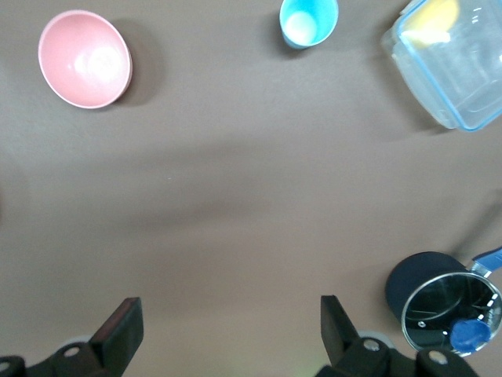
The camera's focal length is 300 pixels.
Question: the pink plate, width
Use mm. Digits only.
Answer: 137

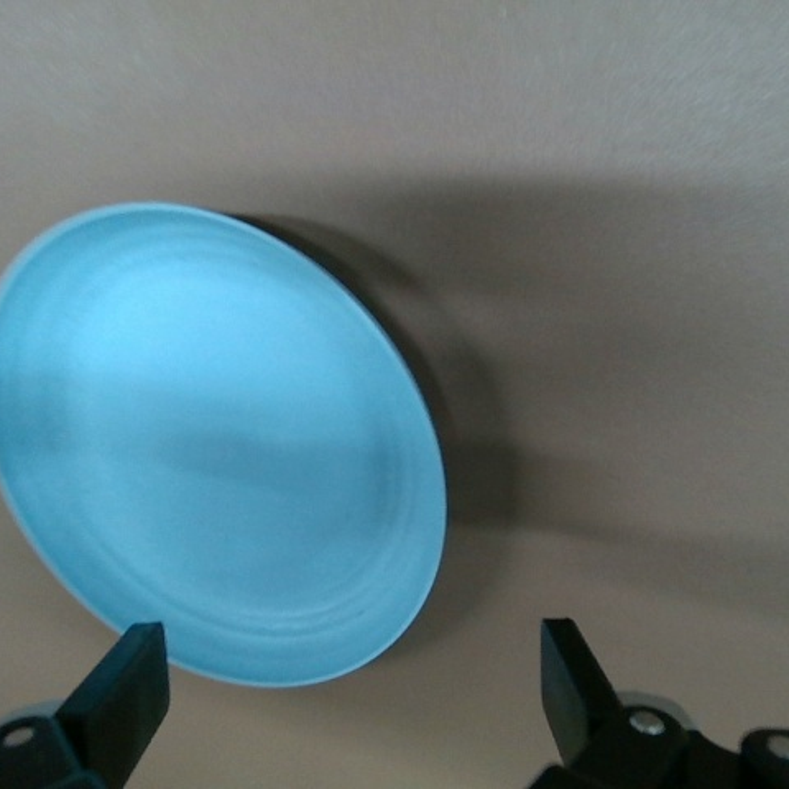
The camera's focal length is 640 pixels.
Question: the light blue round matte plate, width
Use mm. Digits only.
Answer: 206

